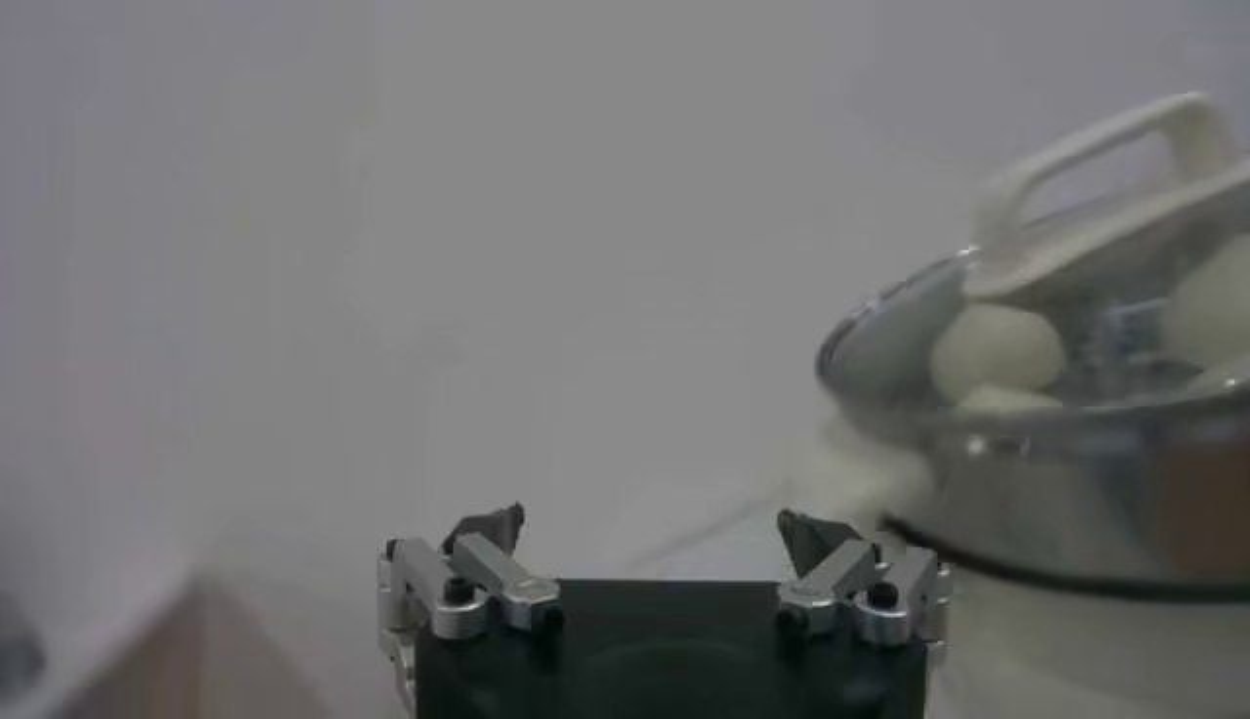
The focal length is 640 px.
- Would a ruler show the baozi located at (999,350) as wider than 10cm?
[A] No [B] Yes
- A
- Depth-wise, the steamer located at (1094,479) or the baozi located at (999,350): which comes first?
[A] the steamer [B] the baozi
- A
